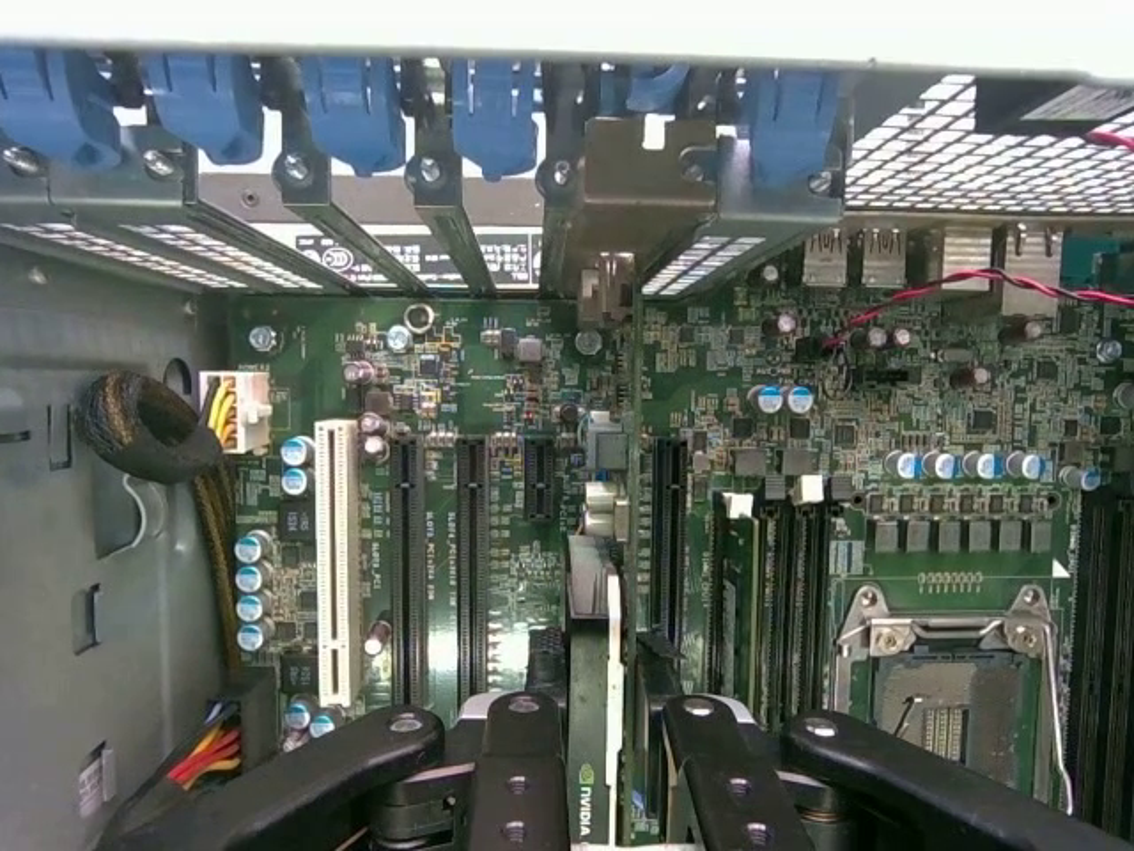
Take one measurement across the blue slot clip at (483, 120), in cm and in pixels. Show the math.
True span ≈ 1.1 cm
Edges: (453, 121), (533, 119)
Span in pixels = √((533 - 453)² + (121 - 119)²) = 80 px
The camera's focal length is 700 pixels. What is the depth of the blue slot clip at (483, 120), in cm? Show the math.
Depth = focal length · true span / span in pixels = 700 · 1.1 / 80 = 9.6 cm
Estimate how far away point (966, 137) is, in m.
0.124
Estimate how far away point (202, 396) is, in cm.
19.1
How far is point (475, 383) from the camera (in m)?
0.218
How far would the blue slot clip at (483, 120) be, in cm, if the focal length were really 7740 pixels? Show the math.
Depth = focal length · true span / span in pixels = 7740 · 1.1 / 80 = 106.4 cm
